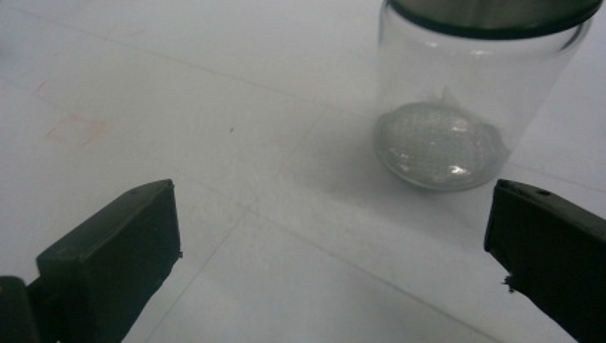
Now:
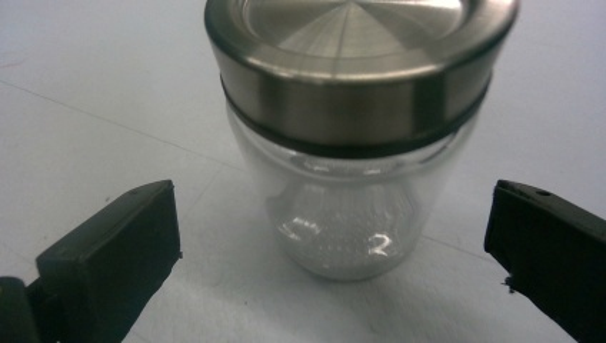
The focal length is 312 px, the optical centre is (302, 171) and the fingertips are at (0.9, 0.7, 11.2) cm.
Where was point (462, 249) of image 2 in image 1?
[546, 173]
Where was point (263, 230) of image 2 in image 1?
[368, 155]
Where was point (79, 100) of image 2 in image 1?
[195, 59]
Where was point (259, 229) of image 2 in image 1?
[364, 153]
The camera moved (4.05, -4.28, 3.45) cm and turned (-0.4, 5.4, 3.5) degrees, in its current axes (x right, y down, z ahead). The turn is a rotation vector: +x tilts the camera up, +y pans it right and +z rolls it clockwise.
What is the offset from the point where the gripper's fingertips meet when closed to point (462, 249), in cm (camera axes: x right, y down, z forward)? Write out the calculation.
Same point in image 1: (546, 173)
Lens distortion: small
Corrected for the turn = (546, 173) rotated by (0.4, -5.4, -3.5) degrees = (501, 158)
Shift in y = 158 - 249 = -91 px
Pixels from centre = 158 - 171 = -13 px
Depth = (focal length * move down - pixels from centre * move ahead) / shift = (312 * (-4.28) - (-13) * 3.45) / (-91) = (-1335.36 - (-44.85)) / (-91) = -1290.51 / (-91) = 14.2 cm
Right of the camera = (x - centre x) * depth / focal length = (462 - 302) * 14.2 / 312 = 7.3 cm
Down from the camera = (y - centre y) * depth / focal length = (249 - 171) * 14.2 / 312 = 3.5 cm
Offset = (right, down, depth) - fingertips = (7.3, 3.5, 14.2) - (0.9, 0.7, 11.2) = (6.4, 2.8, 3.0) cm
Would closing now pinch that exact spot? no
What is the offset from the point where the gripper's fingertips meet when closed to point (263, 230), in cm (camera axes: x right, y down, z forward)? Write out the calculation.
Same point in image 1: (368, 155)
Lens distortion: small
Corrected for the turn = (368, 155) rotated by (0.4, -5.4, -3.5) degrees = (337, 150)
Shift in y = 150 - 230 = -80 px
Pixels from centre = 150 - 171 = -21 px
Depth = (focal length * move down - pixels from centre * move ahead) / shift = (312 * (-4.28) - (-21) * 3.45) / (-80) = (-1335.36 - (-72.45)) / (-80) = -1262.91 / (-80) = 15.8 cm
Right of the camera = (x - centre x) * depth / focal length = (263 - 302) * 15.8 / 312 = -2.0 cm
Down from the camera = (y - centre y) * depth / focal length = (230 - 171) * 15.8 / 312 = 3.0 cm
Offset = (right, down, depth) - fingertips = (-2.0, 3.0, 15.8) - (0.9, 0.7, 11.2) = (-2.9, 2.3, 4.6) cm
Would closing now pinch that exact spot? no
